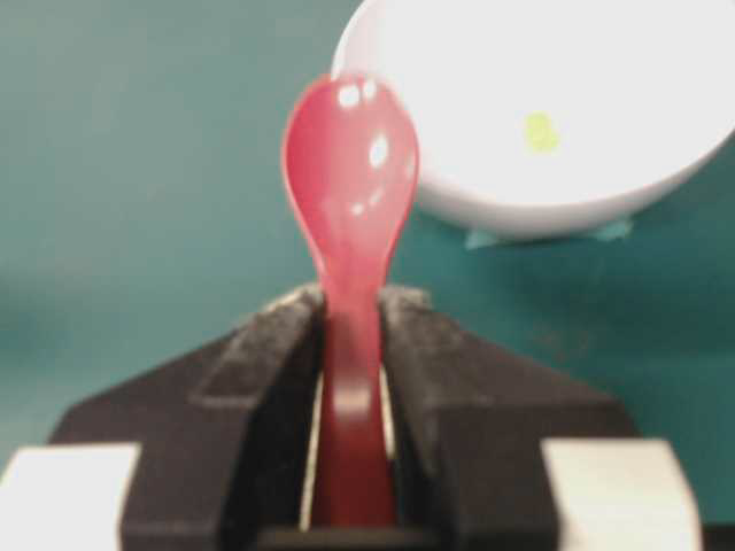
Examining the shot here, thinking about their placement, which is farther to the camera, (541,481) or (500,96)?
(500,96)

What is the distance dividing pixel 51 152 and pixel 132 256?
3.71 inches

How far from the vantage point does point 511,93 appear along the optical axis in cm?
34.5

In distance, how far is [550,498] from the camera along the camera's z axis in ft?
0.24

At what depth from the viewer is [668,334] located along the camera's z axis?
0.28 m

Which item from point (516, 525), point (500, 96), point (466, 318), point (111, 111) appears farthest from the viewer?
point (111, 111)

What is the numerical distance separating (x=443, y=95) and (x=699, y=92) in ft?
0.35

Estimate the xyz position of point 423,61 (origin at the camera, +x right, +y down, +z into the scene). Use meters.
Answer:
(0.027, -0.102, 0.337)

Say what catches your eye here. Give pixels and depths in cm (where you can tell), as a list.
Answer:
- bowl [551, 103]: 34.2 cm
- block [540, 131]: 33.2 cm
- spoon [350, 172]

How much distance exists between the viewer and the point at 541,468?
0.254ft

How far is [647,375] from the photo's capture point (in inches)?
10.66

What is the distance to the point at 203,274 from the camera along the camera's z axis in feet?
1.07

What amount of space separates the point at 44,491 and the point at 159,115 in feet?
1.14

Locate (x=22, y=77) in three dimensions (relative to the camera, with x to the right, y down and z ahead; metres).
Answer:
(-0.196, -0.120, 0.429)

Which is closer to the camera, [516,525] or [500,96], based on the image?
[516,525]

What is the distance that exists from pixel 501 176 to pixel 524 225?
6.8 centimetres

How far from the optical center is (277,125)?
377mm

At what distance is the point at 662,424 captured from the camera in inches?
10.20
